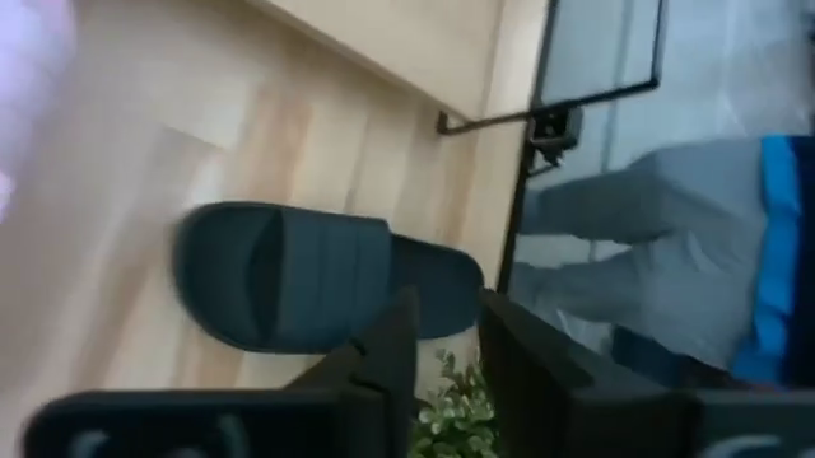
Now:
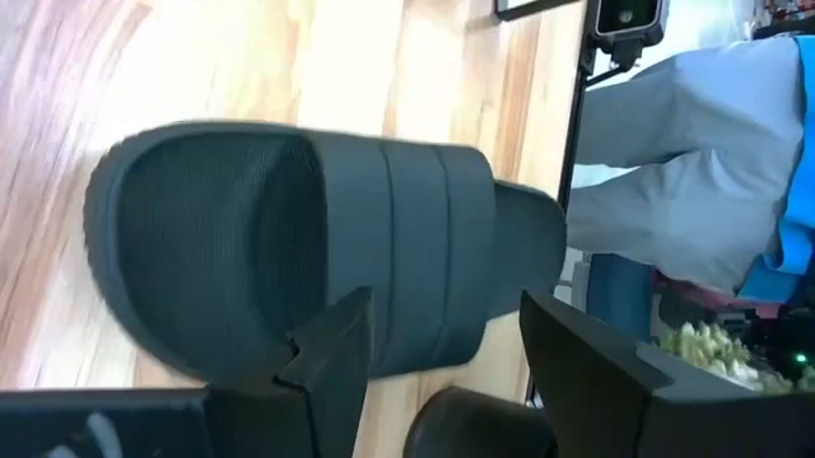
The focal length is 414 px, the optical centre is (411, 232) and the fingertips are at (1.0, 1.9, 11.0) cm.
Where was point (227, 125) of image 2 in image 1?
[246, 203]
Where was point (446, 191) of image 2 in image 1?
[356, 242]
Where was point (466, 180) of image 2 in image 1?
[369, 236]
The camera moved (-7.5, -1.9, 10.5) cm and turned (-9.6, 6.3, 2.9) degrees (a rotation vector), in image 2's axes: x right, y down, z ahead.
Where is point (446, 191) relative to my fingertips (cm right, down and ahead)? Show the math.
Same point in image 1: (356, 242)
Lens distortion: small
With the camera's turn undone = (356, 242) rotated by (9.6, -6.3, -2.9) degrees = (307, 176)
Parallax in x = 307 - 446 = -139 px
Pixels from centre = 307 - 411 = -104 px
Depth = (focal length * move right - pixels from centre * move ahead) / parallax = (414 * (-7.5) - (-104) * 10.5) / (-139) = (-3105 - (-1092)) / (-139) = -2013 / (-139) = 14.5 cm
Right of the camera = (x - centre x) * depth / focal length = (446 - 411) * 14.5 / 414 = 1.2 cm
Down from the camera = (y - centre y) * depth / focal length = (191 - 232) * 14.5 / 414 = -1.4 cm
From the fingertips = (right, down, depth) - fingertips = (1.2, -1.4, 14.5) - (1.0, 1.9, 11.0) = (0.2, -3.3, 3.5) cm
If I closed now, would that point be between the fingertips? no
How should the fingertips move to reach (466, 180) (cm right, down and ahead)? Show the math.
Same point in image 1: (369, 236)
Lens distortion: small
With the camera's turn undone = (369, 236) rotated by (9.6, -6.3, -2.9) degrees = (320, 169)
Parallax in x = 320 - 466 = -146 px
Pixels from centre = 320 - 411 = -91 px
Depth = (focal length * move right - pixels from centre * move ahead) / parallax = (414 * (-7.5) - (-91) * 10.5) / (-146) = (-3105 - (-955.5)) / (-146) = -2149.5 / (-146) = 14.7 cm
Right of the camera = (x - centre x) * depth / focal length = (466 - 411) * 14.7 / 414 = 2.0 cm
Down from the camera = (y - centre y) * depth / focal length = (180 - 232) * 14.7 / 414 = -1.8 cm
From the fingertips = (right, down, depth) - fingertips = (2.0, -1.8, 14.7) - (1.0, 1.9, 11.0) = (1.0, -3.7, 3.7) cm
If I closed now, would that point be between the fingertips? no
